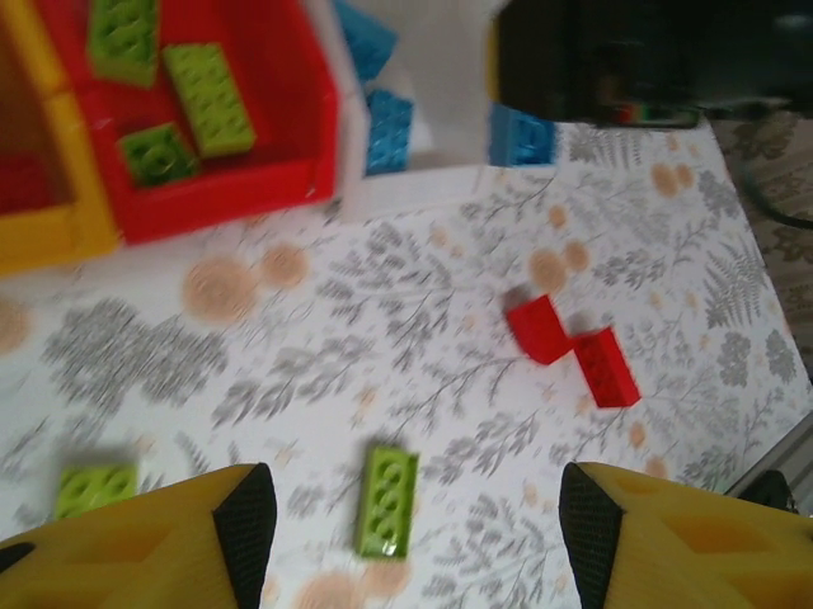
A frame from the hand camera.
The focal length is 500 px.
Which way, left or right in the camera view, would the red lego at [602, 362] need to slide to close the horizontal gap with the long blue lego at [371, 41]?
left
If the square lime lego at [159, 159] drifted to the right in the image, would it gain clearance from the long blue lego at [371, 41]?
no
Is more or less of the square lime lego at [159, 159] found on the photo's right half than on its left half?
less
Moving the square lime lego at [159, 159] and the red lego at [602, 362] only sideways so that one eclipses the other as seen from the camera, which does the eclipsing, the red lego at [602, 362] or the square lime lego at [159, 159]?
the square lime lego
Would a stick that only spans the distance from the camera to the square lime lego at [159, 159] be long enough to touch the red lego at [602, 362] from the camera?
no
